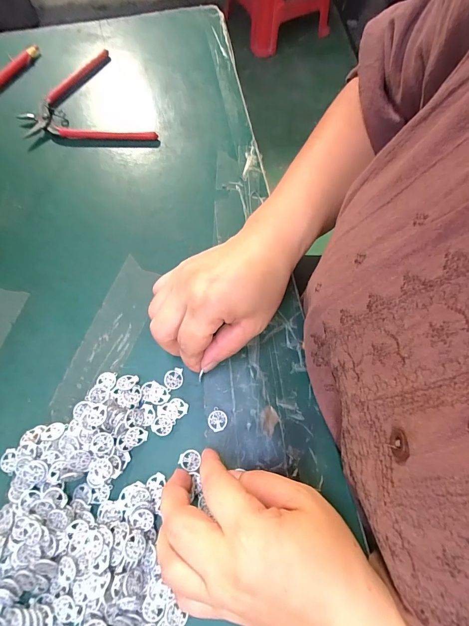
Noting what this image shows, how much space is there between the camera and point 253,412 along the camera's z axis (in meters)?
0.251

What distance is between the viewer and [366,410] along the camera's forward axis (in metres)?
0.170

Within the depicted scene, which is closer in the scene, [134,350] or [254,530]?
[254,530]

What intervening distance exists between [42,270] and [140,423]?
167mm

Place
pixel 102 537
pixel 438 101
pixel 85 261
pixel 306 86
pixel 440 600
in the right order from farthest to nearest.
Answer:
pixel 306 86 > pixel 85 261 > pixel 102 537 > pixel 438 101 > pixel 440 600

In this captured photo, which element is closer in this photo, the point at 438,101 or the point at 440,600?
the point at 440,600

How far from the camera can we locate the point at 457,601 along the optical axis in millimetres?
127

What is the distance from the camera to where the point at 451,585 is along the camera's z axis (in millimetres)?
128

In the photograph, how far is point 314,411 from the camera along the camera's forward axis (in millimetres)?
254

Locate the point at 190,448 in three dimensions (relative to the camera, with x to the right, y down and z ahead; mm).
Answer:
(-33, 103, 244)

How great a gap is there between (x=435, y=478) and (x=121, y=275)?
26.6 cm

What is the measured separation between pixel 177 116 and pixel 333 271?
27.8 cm

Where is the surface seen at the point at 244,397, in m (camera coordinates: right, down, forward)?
(0.008, 0.067, 0.255)

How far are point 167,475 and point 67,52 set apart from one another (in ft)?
1.596

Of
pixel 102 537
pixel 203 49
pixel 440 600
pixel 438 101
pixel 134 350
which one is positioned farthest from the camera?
pixel 203 49

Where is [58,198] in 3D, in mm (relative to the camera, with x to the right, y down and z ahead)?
(-176, -114, 320)

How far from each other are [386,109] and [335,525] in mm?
287

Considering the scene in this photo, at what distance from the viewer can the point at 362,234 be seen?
0.179 m

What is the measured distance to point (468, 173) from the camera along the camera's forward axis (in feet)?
0.445

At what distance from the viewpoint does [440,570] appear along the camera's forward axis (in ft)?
0.431

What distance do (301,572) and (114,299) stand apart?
235 millimetres

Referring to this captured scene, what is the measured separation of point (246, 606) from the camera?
0.518ft

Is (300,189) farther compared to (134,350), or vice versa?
(134,350)
